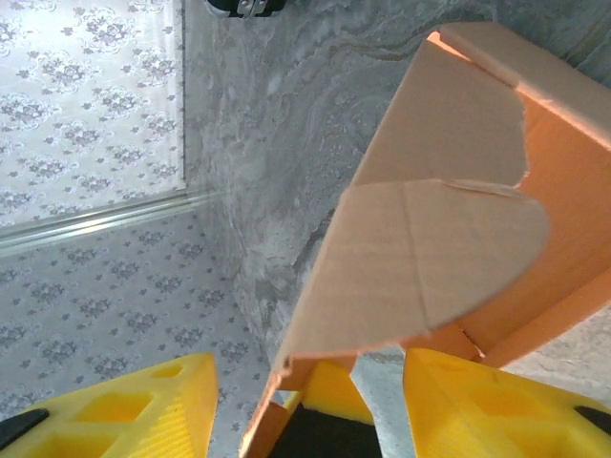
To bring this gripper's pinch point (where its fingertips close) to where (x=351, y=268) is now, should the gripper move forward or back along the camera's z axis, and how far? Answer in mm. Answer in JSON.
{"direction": "back", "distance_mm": 37}

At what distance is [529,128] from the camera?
0.163 metres

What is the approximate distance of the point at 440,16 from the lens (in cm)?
18.8

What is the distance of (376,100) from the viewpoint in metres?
0.243

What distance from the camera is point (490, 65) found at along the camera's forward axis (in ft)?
0.409

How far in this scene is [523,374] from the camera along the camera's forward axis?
0.203 m

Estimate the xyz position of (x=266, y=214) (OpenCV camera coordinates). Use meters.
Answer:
(-0.048, -0.018, 0.452)

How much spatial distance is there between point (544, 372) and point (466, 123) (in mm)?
157

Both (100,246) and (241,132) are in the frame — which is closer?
(241,132)

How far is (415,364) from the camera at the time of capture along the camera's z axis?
0.279 feet

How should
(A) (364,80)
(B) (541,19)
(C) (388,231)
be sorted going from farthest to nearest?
(A) (364,80) > (B) (541,19) > (C) (388,231)

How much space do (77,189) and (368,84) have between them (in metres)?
0.646

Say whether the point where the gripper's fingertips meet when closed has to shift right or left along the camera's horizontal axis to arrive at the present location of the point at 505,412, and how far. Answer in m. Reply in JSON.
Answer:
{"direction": "right", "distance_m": 0.038}

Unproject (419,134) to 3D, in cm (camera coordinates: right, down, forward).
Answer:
(3.0, -2.5, 9.8)

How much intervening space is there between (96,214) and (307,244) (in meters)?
0.563

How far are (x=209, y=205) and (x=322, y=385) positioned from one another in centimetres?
53.4

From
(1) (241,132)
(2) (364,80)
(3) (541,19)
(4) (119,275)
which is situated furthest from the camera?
(4) (119,275)

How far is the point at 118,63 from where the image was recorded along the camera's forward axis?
54.9 centimetres

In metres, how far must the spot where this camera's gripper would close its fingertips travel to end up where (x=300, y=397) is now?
0.081

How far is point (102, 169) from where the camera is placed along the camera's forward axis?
683 millimetres

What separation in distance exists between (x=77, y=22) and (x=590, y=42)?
57.0 cm

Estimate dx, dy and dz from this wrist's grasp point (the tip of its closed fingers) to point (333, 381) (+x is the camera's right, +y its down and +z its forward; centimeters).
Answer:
(1.2, 3.6, 8.2)

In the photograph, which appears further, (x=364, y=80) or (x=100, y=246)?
(x=100, y=246)

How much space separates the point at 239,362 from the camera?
0.664 m

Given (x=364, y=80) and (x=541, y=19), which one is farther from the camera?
(x=364, y=80)

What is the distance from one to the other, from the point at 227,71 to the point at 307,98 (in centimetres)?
17.4

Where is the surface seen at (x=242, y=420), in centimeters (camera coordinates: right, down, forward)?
(-10.5, 31.4, 61.0)
